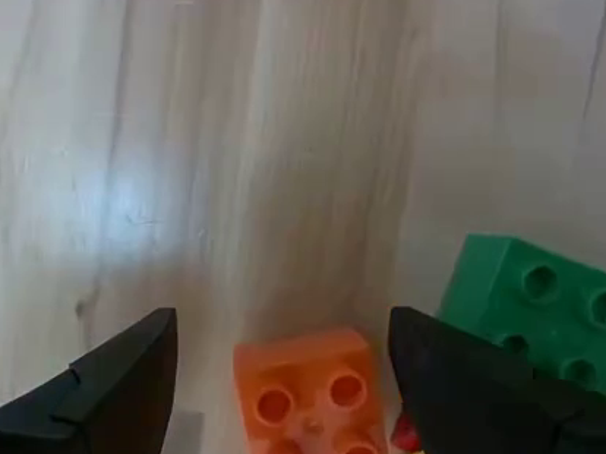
up or down in the picture so the gripper points at the small orange brick at 311,429
Down.
For the next grasp on the green brick at 546,311, shift left or shift right?
Right.
